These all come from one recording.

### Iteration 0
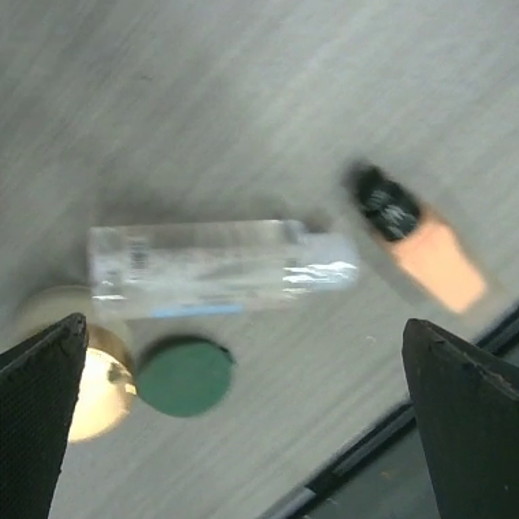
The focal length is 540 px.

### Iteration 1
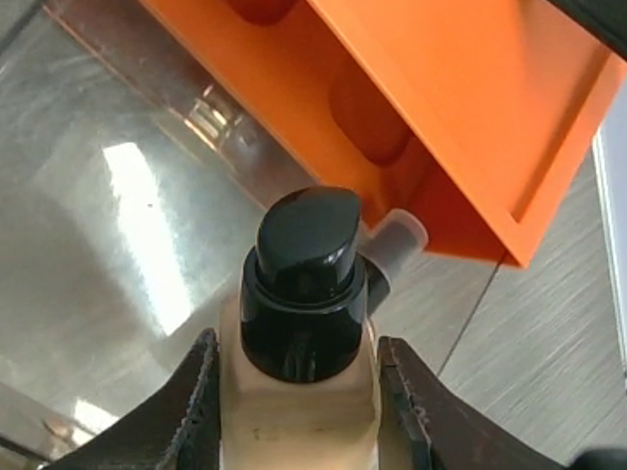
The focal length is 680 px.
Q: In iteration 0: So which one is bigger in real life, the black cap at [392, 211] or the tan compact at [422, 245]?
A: tan compact
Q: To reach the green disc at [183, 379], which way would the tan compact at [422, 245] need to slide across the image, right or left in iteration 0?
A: left
